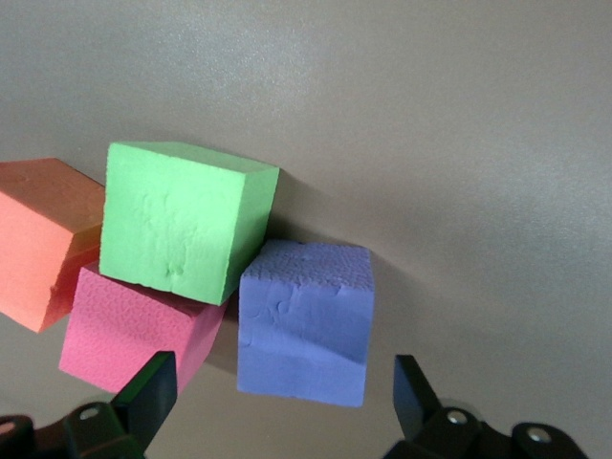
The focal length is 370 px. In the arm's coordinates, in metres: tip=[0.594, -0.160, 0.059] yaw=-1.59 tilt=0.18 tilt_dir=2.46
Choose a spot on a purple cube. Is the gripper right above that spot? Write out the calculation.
Purple cube: pixel (306, 324)
Spot straight below the gripper: (287, 366)
Offset right in the image ≈ 0.009 m
Offset up in the image ≈ 0.021 m
Image right, in the arm's axes = (cos(yaw), sin(yaw)) = (cos(-1.59), sin(-1.59)) = (-0.019, -1.000)
Image up, in the arm's axes = (-sin(yaw), cos(yaw)) = (1.000, -0.019)
Move = offset right · image right + offset up · image up = 0.009 · (-0.019, -1.000) + 0.021 · (1.000, -0.019) = (0.021, -0.009) m
New position = tip + move = (0.594, -0.160) + (0.021, -0.009) = (0.615, -0.169) m
Length of the move = √(0.021² + (-0.009)²) = 0.023 m
Lined up (within 0.02 m)? 0.023 ≥ 0.02, so no
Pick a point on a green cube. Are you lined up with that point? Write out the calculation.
Green cube: pixel (182, 220)
Spot straight below the gripper: (287, 366)
Offset right in the image ≈ -0.043 m
Offset up in the image ≈ 0.068 m
Image right, in the arm's axes = (cos(yaw), sin(yaw)) = (cos(-1.59), sin(-1.59)) = (-0.019, -1.000)
Image up, in the arm's axes = (-sin(yaw), cos(yaw)) = (1.000, -0.019)
Move = offset right · image right + offset up · image up = -0.043 · (-0.019, -1.000) + 0.068 · (1.000, -0.019) = (0.069, 0.042) m
New position = tip + move = (0.594, -0.160) + (0.069, 0.042) = (0.663, -0.118) m
Length of the move = √(0.069² + 0.042²) = 0.081 m
Lined up (within 0.02 m)? 0.081 ≥ 0.02, so no
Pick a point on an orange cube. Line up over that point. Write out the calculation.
Orange cube: pixel (42, 240)
Spot straight below the gripper: (287, 366)
Offset right in the image ≈ -0.113 m
Offset up in the image ≈ 0.058 m
Image right, in the arm's axes = (cos(yaw), sin(yaw)) = (cos(-1.59), sin(-1.59)) = (-0.019, -1.000)
Image up, in the arm's axes = (-sin(yaw), cos(yaw)) = (1.000, -0.019)
Move = offset right · image right + offset up · image up = -0.113 · (-0.019, -1.000) + 0.058 · (1.000, -0.019) = (0.060, 0.112) m
New position = tip + move = (0.594, -0.160) + (0.060, 0.112) = (0.654, -0.048) m
Length of the move = √(0.060² + 0.112²) = 0.127 m
Lined up already (within 0.02 m)? 0.127 ≥ 0.02, so no
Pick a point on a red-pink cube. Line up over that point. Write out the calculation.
Red-pink cube: pixel (134, 330)
Spot straight below the gripper: (287, 366)
Offset right in the image ≈ -0.073 m
Offset up in the image ≈ 0.015 m
Image right, in the arm's axes = (cos(yaw), sin(yaw)) = (cos(-1.59), sin(-1.59)) = (-0.019, -1.000)
Image up, in the arm's axes = (-sin(yaw), cos(yaw)) = (1.000, -0.019)
Move = offset right · image right + offset up · image up = -0.073 · (-0.019, -1.000) + 0.015 · (1.000, -0.019) = (0.016, 0.073) m
New position = tip + move = (0.594, -0.160) + (0.016, 0.073) = (0.610, -0.087) m
Length of the move = √(0.016² + 0.073²) = 0.075 m
Lined up already (within 0.02 m)? 0.075 ≥ 0.02, so no
